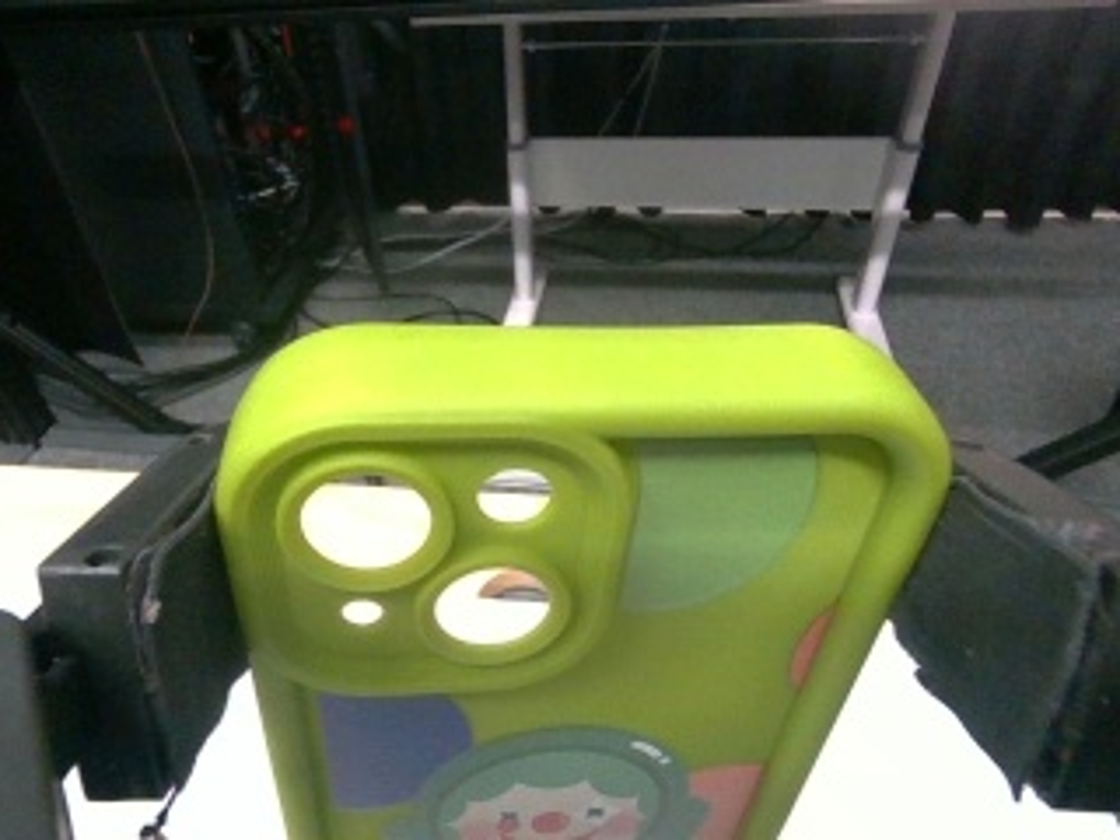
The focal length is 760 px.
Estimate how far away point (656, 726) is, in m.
0.092
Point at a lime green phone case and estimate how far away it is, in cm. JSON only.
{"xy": [572, 530], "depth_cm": 7.5}
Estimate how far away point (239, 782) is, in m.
0.338
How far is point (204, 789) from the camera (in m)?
0.337
